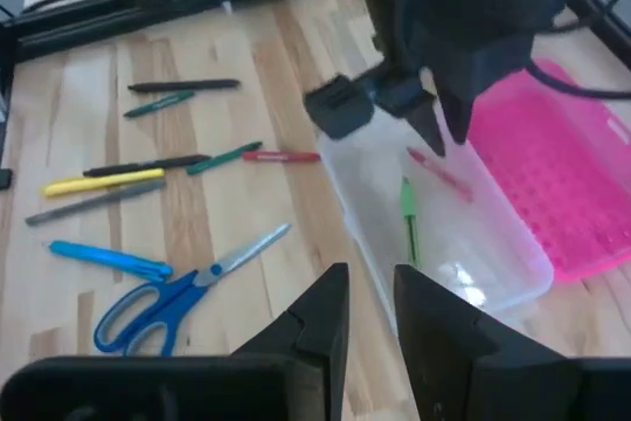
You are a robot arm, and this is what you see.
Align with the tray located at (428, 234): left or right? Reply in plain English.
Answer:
Pretty sure it's right.
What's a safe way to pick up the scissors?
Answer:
Grip them by the blue handles and keep the blades closed.
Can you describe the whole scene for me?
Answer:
Pens and markers in black, green, red, yellow, gray and blue are spread over a light wooden surface, near a pair of blue-handled scissors. To the right, a clear whitish bin holds a green pen and a red one, with a bright pink basket beside it. Dark gripper fingers reach in from the bottom edge, and another dark mechanical part hangs at the top.
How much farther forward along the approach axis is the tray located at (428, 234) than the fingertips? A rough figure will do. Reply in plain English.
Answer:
Looks like 0.23 meters.
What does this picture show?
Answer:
A robot gripper is over a wooden table with scattered pens, a pair of scissors and two plastic containers.
